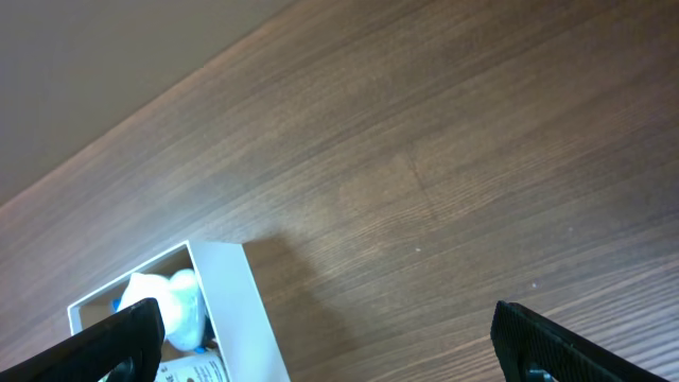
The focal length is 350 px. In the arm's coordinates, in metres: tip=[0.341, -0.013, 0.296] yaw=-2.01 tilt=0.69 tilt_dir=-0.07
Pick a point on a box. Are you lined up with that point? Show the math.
Box: pixel (218, 261)
Spot straight below the gripper: (416, 277)
Offset right in the image ≈ -0.216 m
Offset up in the image ≈ 0.015 m
Image right, in the arm's axes = (cos(yaw), sin(yaw)) = (cos(-2.01), sin(-2.01)) = (-0.425, -0.905)
Image up, in the arm's axes = (-sin(yaw), cos(yaw)) = (0.905, -0.425)
Move = offset right · image right + offset up · image up = -0.216 · (-0.425, -0.905) + 0.015 · (0.905, -0.425) = (0.105, 0.189) m
Goal = tip + move = (0.341, -0.013) + (0.105, 0.189) = (0.446, 0.176) m
Length of the move = √(0.105² + 0.189²) = 0.216 m
Lined up (within 0.02 m)? 0.216 ≥ 0.02, so no
